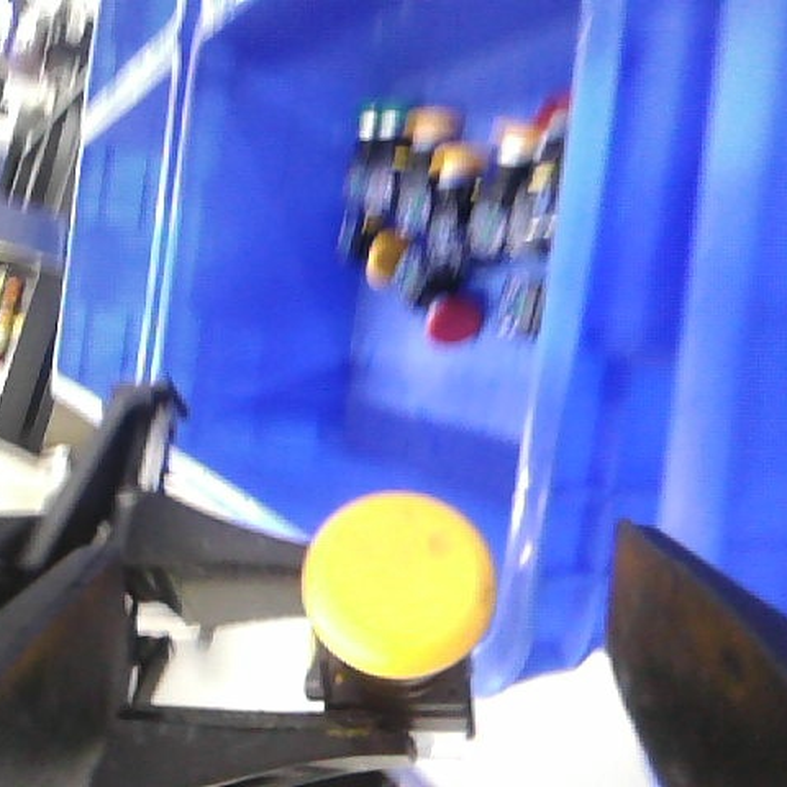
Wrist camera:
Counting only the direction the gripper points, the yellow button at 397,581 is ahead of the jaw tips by 2 centimetres.
